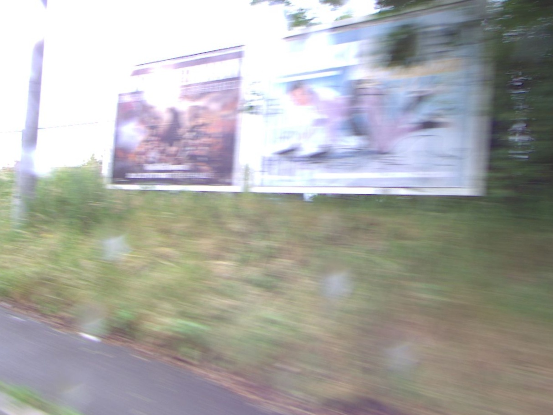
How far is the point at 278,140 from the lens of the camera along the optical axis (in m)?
8.28

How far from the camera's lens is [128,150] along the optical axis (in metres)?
10.1

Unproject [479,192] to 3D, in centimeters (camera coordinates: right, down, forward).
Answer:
(286, -19, 660)

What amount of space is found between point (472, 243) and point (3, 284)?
6562mm

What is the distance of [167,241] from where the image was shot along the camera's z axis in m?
7.05

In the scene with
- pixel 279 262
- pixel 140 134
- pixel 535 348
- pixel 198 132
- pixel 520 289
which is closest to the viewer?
pixel 535 348

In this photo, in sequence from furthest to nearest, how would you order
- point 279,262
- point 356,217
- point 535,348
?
point 356,217 → point 279,262 → point 535,348

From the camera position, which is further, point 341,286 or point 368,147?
point 368,147

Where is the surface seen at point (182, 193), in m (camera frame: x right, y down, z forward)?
(-1.96, -0.28, 9.24)

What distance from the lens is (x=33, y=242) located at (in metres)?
7.44

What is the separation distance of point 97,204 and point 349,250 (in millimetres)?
4576

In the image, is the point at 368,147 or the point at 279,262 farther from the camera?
the point at 368,147

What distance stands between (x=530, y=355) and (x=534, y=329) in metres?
0.42

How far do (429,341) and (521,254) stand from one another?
1.90m

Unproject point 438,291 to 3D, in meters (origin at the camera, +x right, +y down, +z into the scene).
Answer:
(1.68, 0.84, 4.73)

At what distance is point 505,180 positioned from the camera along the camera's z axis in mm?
6873

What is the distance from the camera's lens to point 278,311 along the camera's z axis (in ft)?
16.4

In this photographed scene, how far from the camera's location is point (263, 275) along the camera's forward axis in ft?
19.6

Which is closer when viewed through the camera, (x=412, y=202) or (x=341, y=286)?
(x=341, y=286)

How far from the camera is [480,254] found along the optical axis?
18.5ft

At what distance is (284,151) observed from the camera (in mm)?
8202

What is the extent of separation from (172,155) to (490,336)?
7.05 m

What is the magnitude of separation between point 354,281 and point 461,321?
1.36 m
